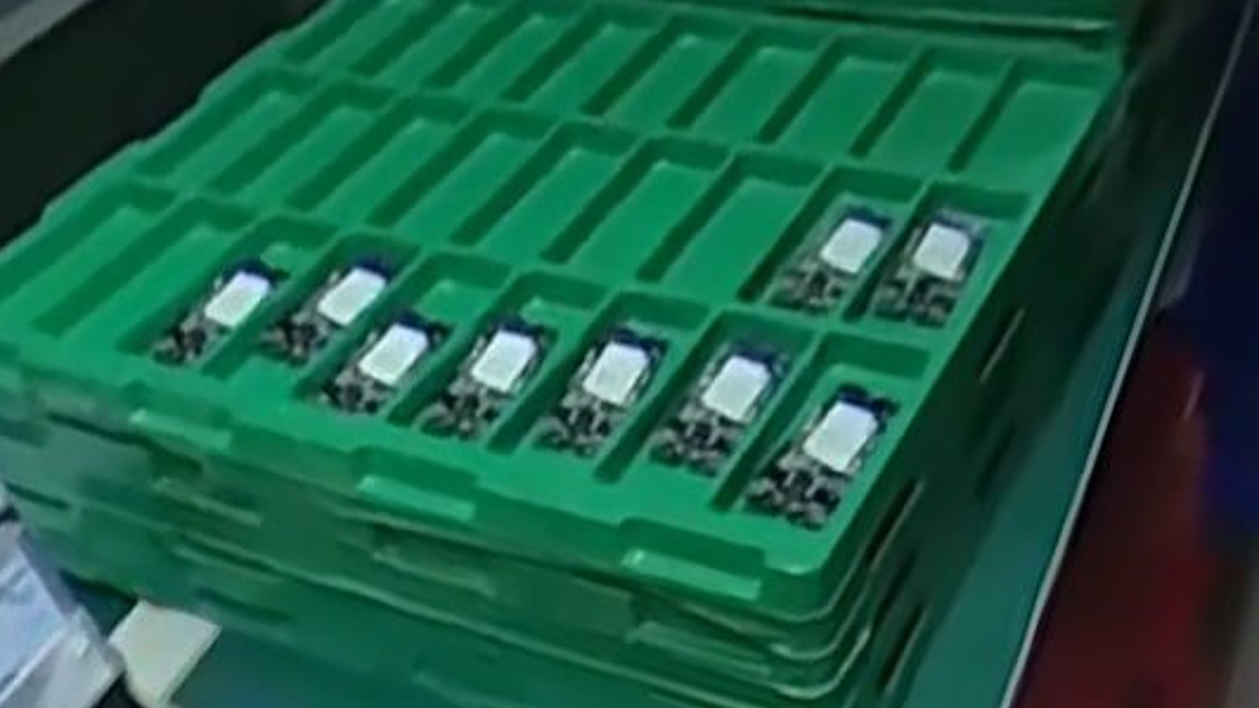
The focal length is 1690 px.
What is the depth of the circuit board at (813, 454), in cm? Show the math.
Edges: (862, 392), (778, 518)
Physical size ≈ 5.1 cm
Size in the image = sqrt((862 - 778)^2 + (518 - 392)^2) = 151 px
Distance from the camera = focal length * physical size / size in the image = 1690 * 5.1 / 151 = 57.1 cm
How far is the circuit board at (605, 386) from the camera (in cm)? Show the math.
Edges: (639, 336), (563, 451)
Physical size ≈ 5.0 cm
Size in the image = sqrt((639 - 563)^2 + (451 - 336)^2) = 138 px
Distance from the camera = focal length * physical size / size in the image = 1690 * 5.0 / 138 = 61.2 cm
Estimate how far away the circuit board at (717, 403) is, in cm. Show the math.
Edges: (753, 349), (674, 466)
Physical size ≈ 5.0 cm
Size in the image = sqrt((753 - 674)^2 + (466 - 349)^2) = 141 px
Distance from the camera = focal length * physical size / size in the image = 1690 * 5.0 / 141 = 59.9 cm
